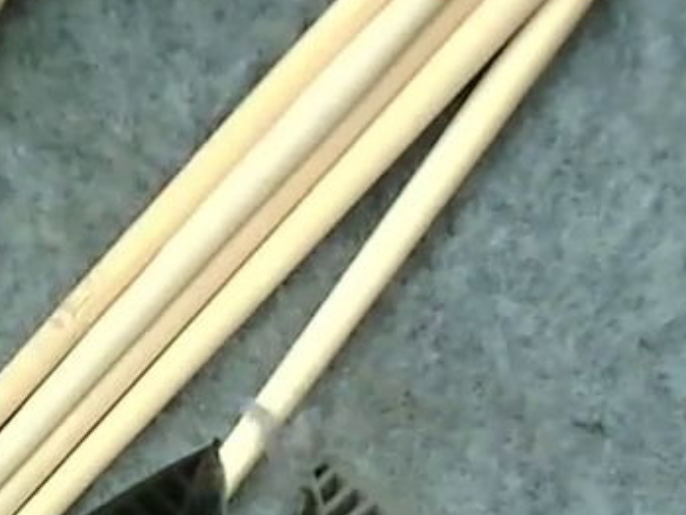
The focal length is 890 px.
Let me know the depth of the point at column 315, row 107. (Unit: inches) Leave out the unit.
Answer:
4.6
Where along the depth axis is the point at column 598, row 97, counting from the camera (inches)? Leave out the unit.
Answer:
4.9
Depth reading at the point at column 323, row 225 (inches)? Leave out the unit.
Answer:
4.9
How far into the scene is the point at column 500, row 16, counting from the camera (inches)? Leave out the unit.
Answer:
4.6
Depth reading at the point at column 515, row 118 (inches)? Leave out the unit.
Answer:
4.9
how far away is the point at column 608, row 227 from the camera in this shot
(Unit: inches) Leave out the unit.
Answer:
5.1
Camera distance of the point at column 622, row 264 (inches)? Leave out the unit.
Answer:
5.2
